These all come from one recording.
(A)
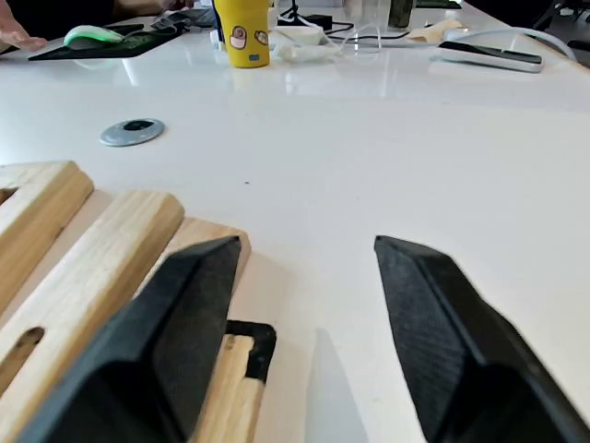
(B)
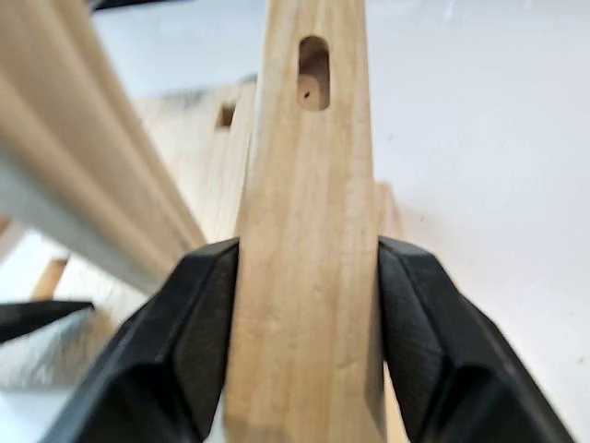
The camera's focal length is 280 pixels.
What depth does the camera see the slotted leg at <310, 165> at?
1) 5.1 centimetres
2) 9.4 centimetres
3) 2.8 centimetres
2
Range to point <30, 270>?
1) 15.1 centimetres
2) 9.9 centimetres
1
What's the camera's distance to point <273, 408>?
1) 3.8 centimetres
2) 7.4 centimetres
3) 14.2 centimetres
2
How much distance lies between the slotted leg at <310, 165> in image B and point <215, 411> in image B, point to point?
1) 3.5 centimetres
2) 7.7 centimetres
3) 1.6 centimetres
2
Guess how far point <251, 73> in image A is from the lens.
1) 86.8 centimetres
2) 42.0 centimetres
2
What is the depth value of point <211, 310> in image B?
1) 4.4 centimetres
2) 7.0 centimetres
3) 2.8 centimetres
2
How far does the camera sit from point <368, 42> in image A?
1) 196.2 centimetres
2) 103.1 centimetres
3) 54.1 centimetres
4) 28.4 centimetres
3
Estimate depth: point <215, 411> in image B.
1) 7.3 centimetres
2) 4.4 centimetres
1
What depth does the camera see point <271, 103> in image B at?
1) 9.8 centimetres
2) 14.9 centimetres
1
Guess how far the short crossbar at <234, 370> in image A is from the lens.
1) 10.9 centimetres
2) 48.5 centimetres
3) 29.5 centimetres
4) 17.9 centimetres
1
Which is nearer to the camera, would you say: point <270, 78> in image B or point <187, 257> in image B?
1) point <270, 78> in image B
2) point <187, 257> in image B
2
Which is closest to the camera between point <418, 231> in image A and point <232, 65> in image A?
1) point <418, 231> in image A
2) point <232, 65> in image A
1
